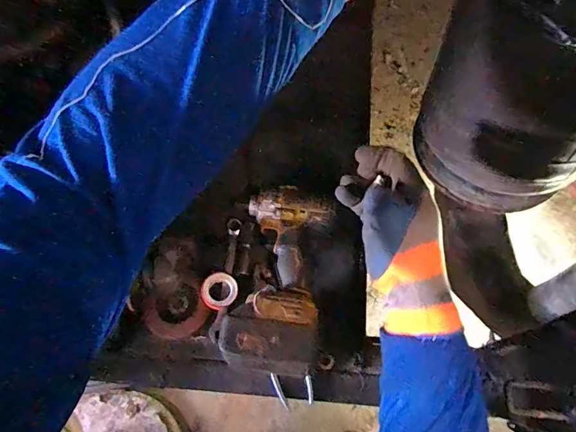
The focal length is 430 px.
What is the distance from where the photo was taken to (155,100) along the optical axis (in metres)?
0.24

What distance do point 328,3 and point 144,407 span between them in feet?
2.67

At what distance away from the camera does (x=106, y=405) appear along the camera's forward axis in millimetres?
829

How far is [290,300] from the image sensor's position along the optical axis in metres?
0.51

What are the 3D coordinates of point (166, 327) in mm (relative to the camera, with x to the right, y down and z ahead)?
(-159, 146, 563)

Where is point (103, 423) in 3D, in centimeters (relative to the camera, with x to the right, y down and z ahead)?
(-34.8, 39.1, 81.1)

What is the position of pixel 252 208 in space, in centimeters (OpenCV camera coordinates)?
(-4.9, -1.0, 59.5)

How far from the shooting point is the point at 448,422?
34.9 cm

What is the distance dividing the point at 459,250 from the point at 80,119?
0.59 meters

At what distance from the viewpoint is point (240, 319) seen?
1.644 feet

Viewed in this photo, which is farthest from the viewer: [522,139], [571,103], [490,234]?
[490,234]

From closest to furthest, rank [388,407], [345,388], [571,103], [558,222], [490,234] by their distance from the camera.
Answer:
[388,407] < [571,103] < [345,388] < [490,234] < [558,222]

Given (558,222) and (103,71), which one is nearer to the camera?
(103,71)

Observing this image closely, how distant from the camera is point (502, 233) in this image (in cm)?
63.7

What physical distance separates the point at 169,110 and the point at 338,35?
0.44 metres

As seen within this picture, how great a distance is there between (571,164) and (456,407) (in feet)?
1.00

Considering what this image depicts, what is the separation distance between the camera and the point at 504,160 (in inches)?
19.45

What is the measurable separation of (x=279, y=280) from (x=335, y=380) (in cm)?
14.6

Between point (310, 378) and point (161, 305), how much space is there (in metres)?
0.21

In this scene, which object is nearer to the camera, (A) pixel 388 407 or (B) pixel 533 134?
(A) pixel 388 407

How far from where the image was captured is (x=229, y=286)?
22.66 inches

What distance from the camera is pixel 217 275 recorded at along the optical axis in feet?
1.89

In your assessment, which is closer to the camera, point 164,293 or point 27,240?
point 27,240
